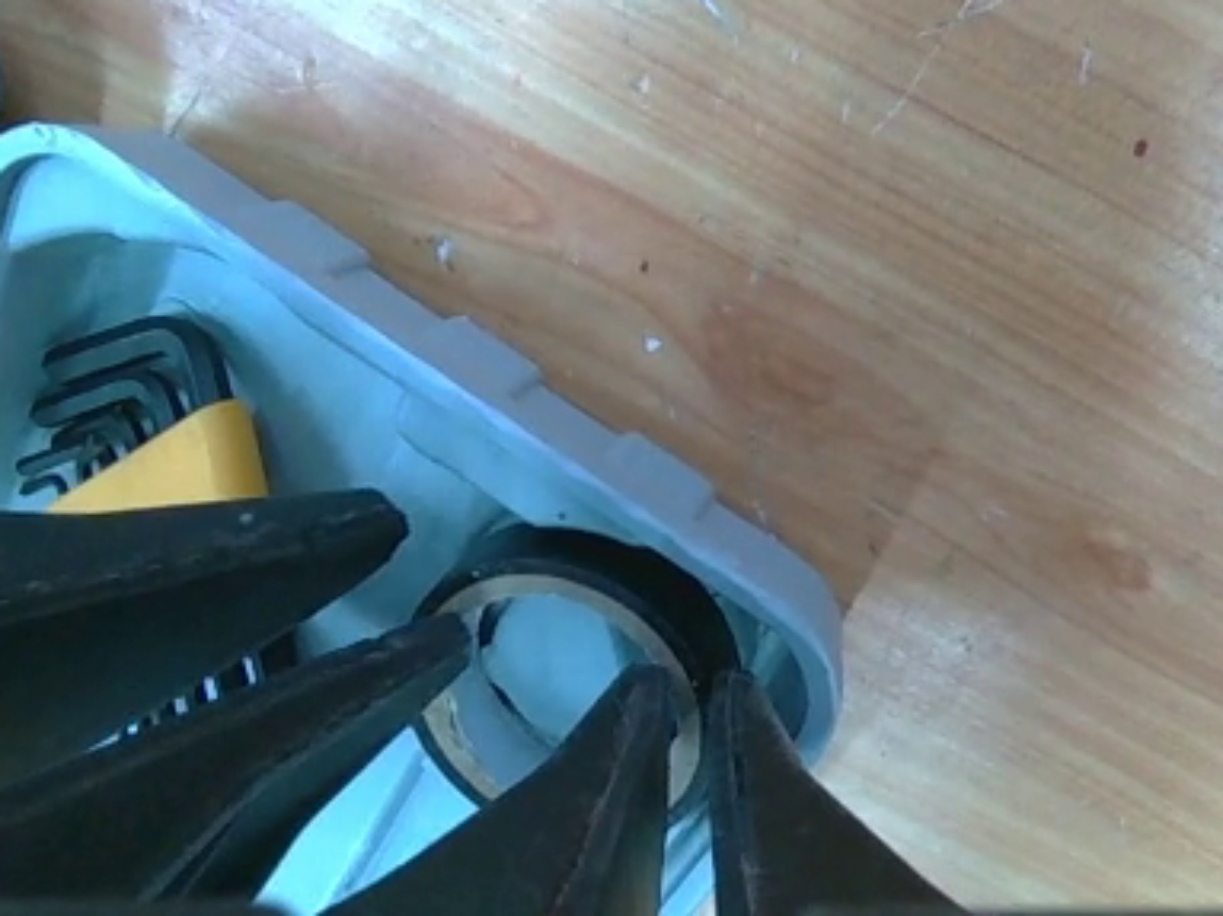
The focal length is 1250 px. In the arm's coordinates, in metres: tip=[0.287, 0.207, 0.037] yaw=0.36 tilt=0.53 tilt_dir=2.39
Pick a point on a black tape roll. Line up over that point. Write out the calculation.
Black tape roll: at (563, 608)
Where the gripper would land: (735, 619)
Offset right in the image ≈ -0.019 m
Offset up in the image ≈ 0.006 m
Image right, in the arm's axes = (cos(yaw), sin(yaw)) = (cos(0.36), sin(0.36)) = (0.936, 0.352)
Image up, in the arm's axes = (-sin(yaw), cos(yaw)) = (-0.352, 0.936)
Move = offset right × image right + offset up × image up = -0.019 × (0.936, 0.352) + 0.006 × (-0.352, 0.936) = (-0.020, -0.001) m
Target = tip + move = (0.287, 0.207) + (-0.020, -0.001) = (0.267, 0.206) m
Length of the move = √((-0.020)² + (-0.001)²) = 0.02002 m
Lined up to begin with (within 0.02 m)? 0.02002 ≥ 0.02, so no
